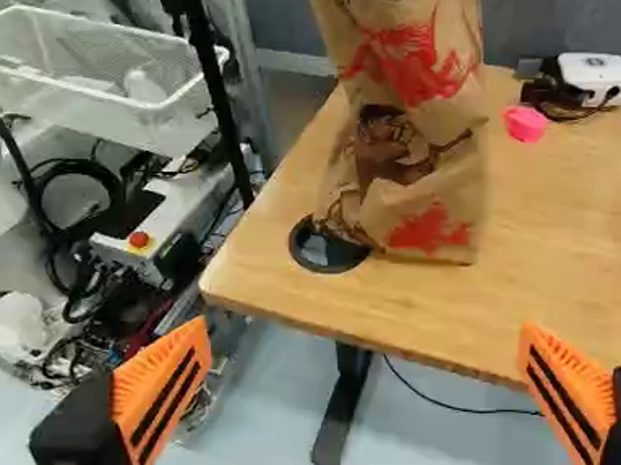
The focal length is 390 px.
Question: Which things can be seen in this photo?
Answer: A brown paper bag with red and dark prints, a round black object, a small pink item, a white device with black cables, a white mesh basket, and orange gripper fingers are in view on or around a wooden table.

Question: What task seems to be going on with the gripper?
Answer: Approaching items on a tabletop, perhaps to pick one up

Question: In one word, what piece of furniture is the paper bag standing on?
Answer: Table

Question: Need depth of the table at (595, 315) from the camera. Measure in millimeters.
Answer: From the look of it, the table at (595, 315) is 336 millimetres from the camera.

